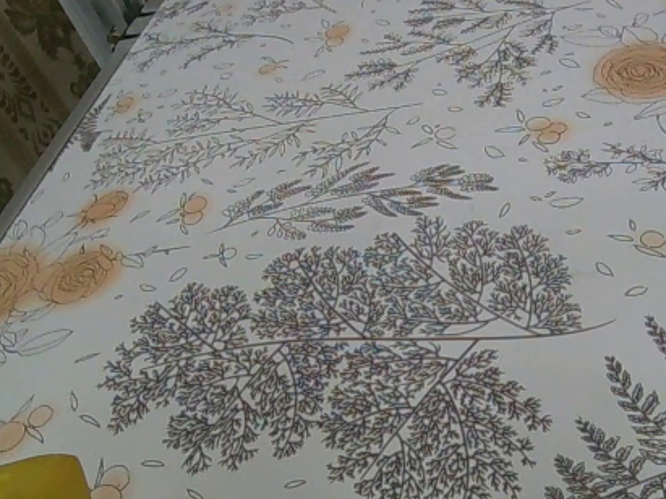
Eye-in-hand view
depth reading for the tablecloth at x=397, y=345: 0.193 metres.
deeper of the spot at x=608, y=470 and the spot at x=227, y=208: The spot at x=227, y=208.
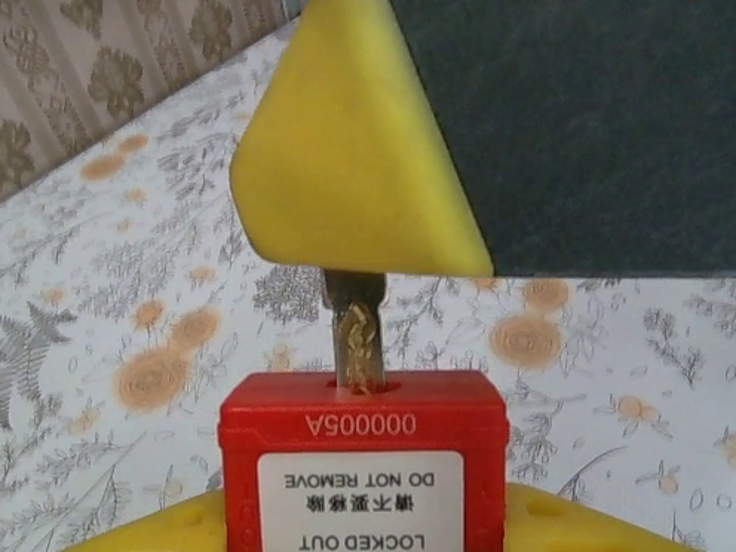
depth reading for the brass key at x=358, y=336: 0.082 metres.
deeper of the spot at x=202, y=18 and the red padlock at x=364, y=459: The spot at x=202, y=18.
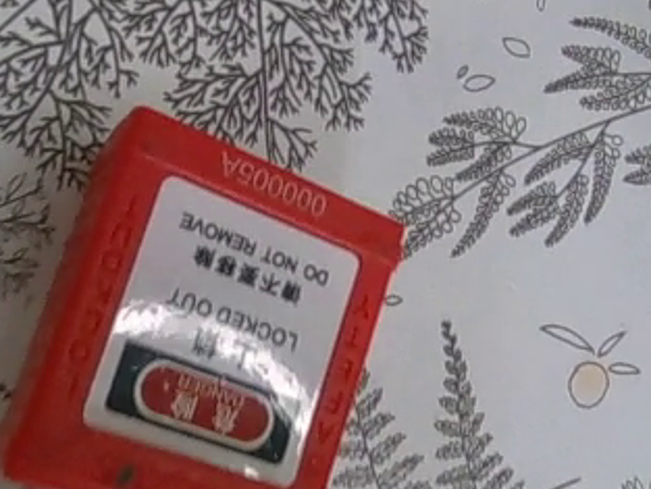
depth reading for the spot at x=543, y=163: 0.144 metres.
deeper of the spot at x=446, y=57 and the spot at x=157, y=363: The spot at x=446, y=57.
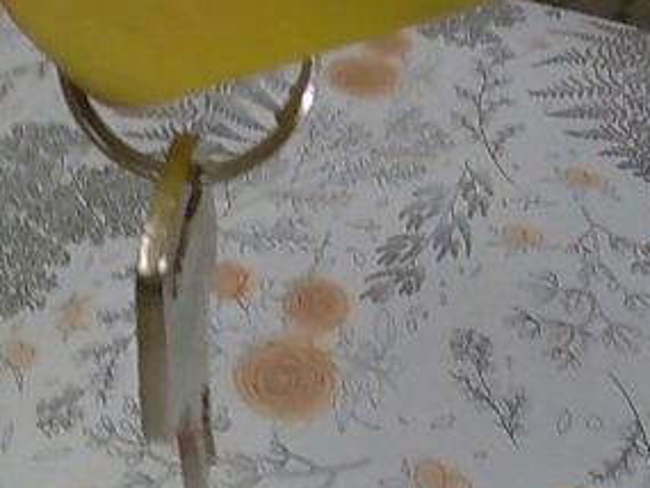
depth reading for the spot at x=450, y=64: 0.522 metres.
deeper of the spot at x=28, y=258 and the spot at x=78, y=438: The spot at x=28, y=258.
